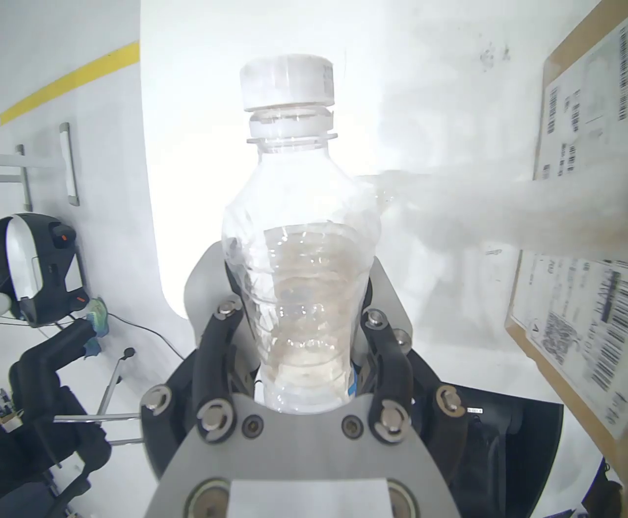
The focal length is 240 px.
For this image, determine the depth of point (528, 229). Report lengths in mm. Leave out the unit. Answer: 193
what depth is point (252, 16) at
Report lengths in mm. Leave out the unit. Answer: 234
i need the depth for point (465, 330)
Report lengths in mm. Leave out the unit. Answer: 233
